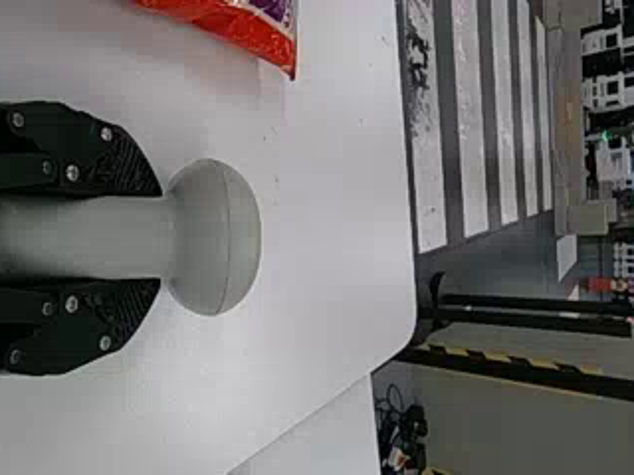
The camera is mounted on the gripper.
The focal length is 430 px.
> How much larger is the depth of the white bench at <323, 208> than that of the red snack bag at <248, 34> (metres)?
0.11 m
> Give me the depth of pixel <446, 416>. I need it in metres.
2.14 m
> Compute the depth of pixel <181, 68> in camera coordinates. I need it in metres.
0.24 m
